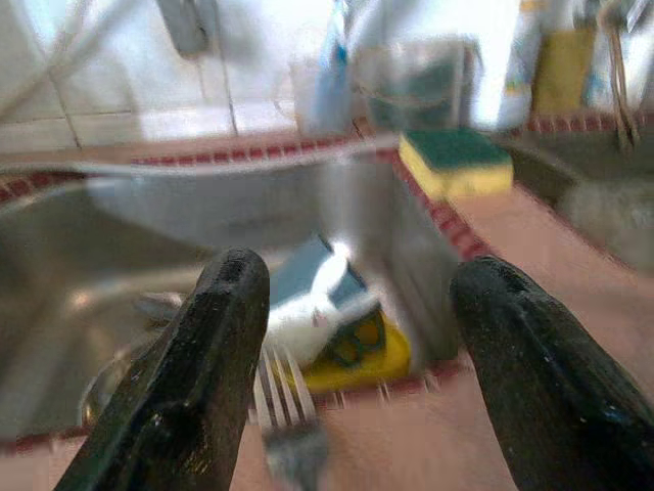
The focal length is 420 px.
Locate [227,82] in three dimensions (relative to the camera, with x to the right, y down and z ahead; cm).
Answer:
(-12.3, -19.1, 49.0)

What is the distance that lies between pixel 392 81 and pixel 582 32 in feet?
0.871

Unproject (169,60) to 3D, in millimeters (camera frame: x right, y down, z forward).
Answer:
(-184, -208, 470)

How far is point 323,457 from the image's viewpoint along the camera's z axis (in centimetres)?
15.6

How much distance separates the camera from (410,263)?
384 mm

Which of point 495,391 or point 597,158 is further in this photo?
point 597,158

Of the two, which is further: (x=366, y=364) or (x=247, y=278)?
(x=366, y=364)

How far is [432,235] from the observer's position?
32.8 cm

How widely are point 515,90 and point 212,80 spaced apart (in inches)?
13.57

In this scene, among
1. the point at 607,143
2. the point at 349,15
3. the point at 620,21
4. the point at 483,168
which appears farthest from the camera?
the point at 607,143

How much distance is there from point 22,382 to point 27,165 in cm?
22.1

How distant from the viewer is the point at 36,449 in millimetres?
170

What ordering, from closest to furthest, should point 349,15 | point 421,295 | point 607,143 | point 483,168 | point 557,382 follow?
1. point 557,382
2. point 483,168
3. point 421,295
4. point 349,15
5. point 607,143

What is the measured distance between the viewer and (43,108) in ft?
1.559

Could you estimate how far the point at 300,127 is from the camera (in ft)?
1.597

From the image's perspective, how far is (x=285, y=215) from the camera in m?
0.491

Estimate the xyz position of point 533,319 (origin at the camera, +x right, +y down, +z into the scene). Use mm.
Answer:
(36, 14, 72)

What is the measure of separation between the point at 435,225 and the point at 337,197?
0.574 feet

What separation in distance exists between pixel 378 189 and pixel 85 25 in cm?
36.0

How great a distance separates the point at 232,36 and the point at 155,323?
0.336m

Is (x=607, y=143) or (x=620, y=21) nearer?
(x=620, y=21)

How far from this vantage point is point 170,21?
0.388m

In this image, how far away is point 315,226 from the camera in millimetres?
501
